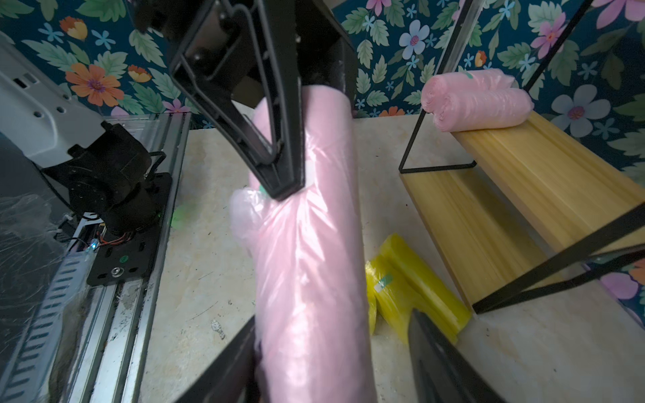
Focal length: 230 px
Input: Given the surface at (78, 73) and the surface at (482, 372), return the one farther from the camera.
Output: The surface at (78, 73).
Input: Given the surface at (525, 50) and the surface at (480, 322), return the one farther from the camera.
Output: The surface at (525, 50).
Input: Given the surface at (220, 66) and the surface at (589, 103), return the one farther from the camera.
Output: The surface at (589, 103).
